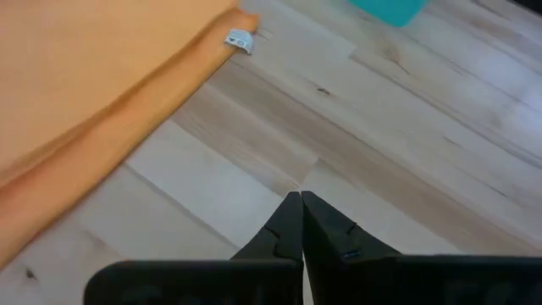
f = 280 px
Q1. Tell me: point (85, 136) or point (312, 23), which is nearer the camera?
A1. point (85, 136)

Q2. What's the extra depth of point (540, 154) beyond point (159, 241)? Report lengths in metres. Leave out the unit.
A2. 0.075

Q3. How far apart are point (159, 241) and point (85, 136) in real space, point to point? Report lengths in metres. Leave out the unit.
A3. 0.089

